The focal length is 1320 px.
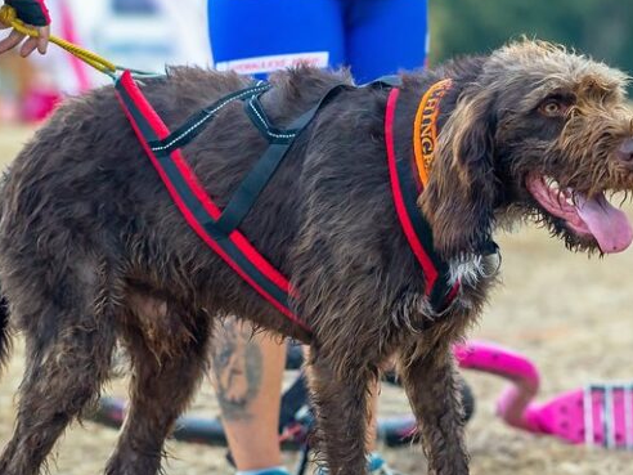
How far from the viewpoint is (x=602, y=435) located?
16.2 ft

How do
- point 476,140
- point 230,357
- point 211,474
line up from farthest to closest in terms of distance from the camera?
point 211,474 > point 230,357 > point 476,140

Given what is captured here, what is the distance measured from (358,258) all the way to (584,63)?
72cm

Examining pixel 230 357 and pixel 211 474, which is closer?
pixel 230 357

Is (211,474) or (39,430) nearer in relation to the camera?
(39,430)

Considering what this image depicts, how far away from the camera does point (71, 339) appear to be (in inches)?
133

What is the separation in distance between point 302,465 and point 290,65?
3.94ft

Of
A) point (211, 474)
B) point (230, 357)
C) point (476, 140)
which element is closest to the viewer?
point (476, 140)

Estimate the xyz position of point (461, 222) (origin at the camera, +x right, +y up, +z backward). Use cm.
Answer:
(33, 4, -305)

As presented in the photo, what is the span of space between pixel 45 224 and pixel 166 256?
12.4 inches

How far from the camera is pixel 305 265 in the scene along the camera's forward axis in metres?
3.24

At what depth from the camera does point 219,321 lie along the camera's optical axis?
159 inches

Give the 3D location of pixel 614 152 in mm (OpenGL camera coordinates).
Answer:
(687, 196, -3037)

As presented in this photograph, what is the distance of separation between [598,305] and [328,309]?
5220 mm

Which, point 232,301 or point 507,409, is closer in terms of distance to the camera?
point 232,301

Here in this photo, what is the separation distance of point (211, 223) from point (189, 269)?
162mm

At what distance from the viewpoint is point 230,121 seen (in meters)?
3.44

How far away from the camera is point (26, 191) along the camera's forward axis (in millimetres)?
3449

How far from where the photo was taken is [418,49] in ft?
13.6

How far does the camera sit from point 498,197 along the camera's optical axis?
3217 millimetres

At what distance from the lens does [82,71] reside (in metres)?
14.2

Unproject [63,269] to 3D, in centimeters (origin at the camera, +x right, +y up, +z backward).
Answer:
(-64, -8, -339)

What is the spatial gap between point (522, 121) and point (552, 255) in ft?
23.6
